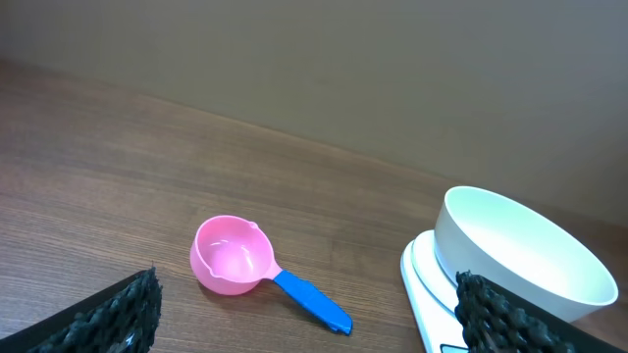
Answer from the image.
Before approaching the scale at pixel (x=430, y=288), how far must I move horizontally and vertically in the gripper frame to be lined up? Right 5 in / down 7 in
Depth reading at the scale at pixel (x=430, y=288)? 13 in
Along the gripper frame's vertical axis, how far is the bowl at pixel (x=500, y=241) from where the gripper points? Down 7 in
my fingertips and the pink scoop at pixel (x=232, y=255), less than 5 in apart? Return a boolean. False
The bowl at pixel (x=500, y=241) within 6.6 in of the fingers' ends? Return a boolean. False
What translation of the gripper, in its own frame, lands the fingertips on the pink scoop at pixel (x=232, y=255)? Left 3 in / down 5 in / forward 7 in
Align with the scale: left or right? Right
